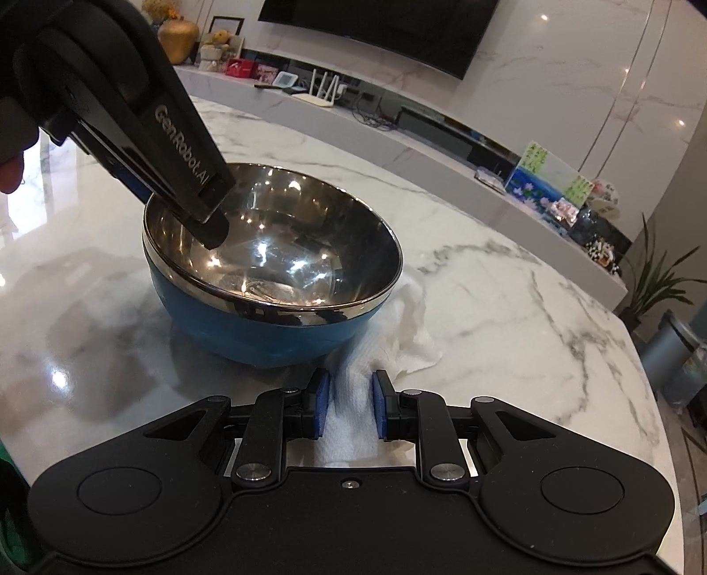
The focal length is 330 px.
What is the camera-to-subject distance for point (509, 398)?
22.0 centimetres

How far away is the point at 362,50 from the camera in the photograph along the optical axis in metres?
1.339

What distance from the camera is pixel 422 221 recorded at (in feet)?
1.324

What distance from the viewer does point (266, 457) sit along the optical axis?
61 millimetres

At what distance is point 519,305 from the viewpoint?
0.336 meters

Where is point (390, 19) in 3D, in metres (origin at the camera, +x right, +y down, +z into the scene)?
(0.185, -1.302, 1.136)

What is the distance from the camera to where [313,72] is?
145.2cm

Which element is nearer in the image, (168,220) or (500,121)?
(168,220)

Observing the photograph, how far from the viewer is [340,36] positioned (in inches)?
49.77

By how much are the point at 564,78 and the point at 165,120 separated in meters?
1.734

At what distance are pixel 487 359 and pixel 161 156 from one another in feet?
0.823

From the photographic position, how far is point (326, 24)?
124.8 centimetres

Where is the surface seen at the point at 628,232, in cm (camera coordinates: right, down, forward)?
(143.2, -33.6, 124.1)

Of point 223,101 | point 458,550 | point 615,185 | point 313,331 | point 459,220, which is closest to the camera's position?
point 458,550

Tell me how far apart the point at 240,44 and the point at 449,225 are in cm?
199.6

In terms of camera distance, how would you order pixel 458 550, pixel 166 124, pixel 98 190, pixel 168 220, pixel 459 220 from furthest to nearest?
pixel 459 220 → pixel 98 190 → pixel 168 220 → pixel 166 124 → pixel 458 550

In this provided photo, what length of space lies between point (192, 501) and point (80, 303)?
0.174 metres

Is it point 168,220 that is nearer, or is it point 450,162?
point 168,220

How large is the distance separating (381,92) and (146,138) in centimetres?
172.3

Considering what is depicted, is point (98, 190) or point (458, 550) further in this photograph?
point (98, 190)

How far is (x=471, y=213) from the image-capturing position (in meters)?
1.337

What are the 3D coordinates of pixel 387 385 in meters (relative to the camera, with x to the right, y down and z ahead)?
(0.013, 0.031, 0.113)

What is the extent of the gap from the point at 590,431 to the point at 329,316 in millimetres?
273
